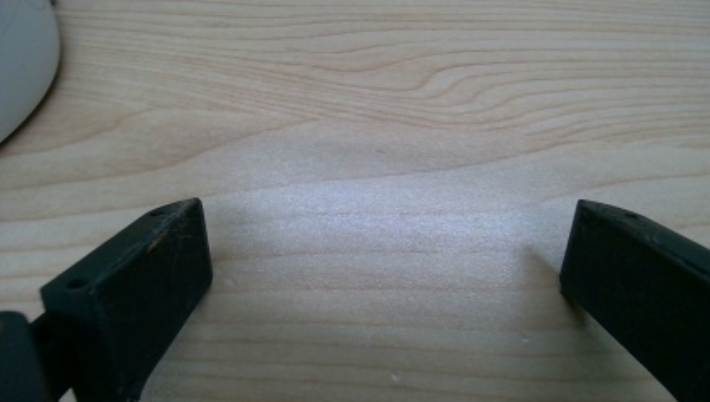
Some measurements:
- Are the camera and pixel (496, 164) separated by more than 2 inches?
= Yep
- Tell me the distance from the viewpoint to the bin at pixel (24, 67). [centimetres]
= 11.6
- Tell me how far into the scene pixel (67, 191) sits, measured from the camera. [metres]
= 0.108
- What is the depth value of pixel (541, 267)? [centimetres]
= 10.0
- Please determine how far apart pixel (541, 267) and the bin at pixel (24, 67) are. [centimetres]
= 16.9
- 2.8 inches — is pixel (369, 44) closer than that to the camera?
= Nope
